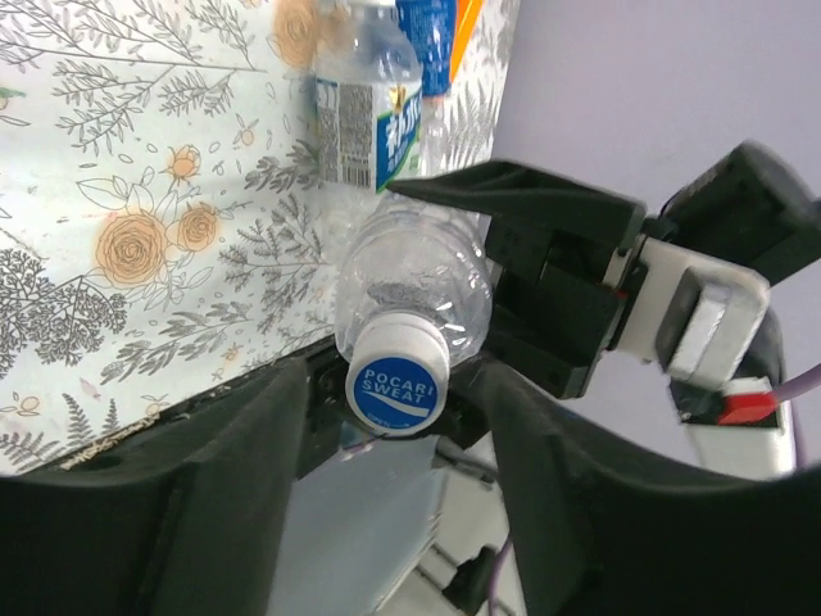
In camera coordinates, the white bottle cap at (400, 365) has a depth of 5.5 inches.
